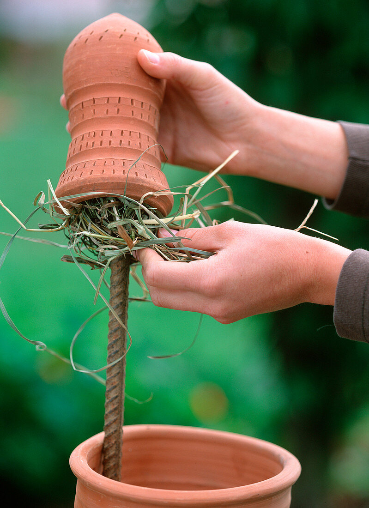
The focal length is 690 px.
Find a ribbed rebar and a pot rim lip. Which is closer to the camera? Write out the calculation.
Ribbed rebar: at (116, 370), depth ≈ 61.0 cm
Pot rim lip: at (190, 494), depth ≈ 50.2 cm
Comparison: 50.2 < 61.0
Closer to the camera: pot rim lip
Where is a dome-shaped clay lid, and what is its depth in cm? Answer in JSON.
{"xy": [112, 115], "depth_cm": 59.2}
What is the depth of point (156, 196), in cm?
59.1
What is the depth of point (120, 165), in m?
0.573
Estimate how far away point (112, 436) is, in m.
0.601
